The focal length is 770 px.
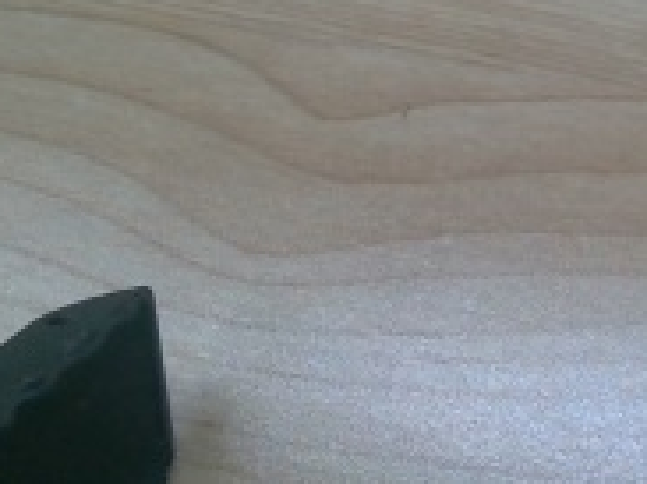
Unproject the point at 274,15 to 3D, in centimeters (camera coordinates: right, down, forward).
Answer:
(-0.7, -3.8, 13.5)

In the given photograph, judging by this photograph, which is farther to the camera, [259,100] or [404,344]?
[259,100]

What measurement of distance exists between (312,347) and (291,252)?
1.5cm

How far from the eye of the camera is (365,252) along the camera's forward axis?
11.0cm

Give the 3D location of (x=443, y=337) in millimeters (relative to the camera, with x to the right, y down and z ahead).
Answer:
(16, 13, 102)

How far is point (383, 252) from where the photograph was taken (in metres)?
0.109

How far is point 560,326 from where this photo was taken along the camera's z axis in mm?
99

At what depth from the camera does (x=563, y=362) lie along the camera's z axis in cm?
9.7

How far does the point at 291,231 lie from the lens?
0.114 m

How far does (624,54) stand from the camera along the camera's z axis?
119 millimetres

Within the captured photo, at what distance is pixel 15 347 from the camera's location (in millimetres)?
77

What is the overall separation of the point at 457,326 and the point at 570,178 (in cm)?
2.9

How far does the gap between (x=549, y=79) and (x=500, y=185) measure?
2.2 cm

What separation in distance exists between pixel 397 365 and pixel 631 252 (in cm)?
3.6

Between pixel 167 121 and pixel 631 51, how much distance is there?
0.074 m

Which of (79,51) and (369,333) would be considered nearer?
(369,333)

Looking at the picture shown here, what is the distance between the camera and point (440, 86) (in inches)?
4.79

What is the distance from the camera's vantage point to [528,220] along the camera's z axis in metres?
0.108

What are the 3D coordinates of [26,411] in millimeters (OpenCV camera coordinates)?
(-23, 14, 67)

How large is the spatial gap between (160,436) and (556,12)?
9.0cm

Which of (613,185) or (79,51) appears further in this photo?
(79,51)
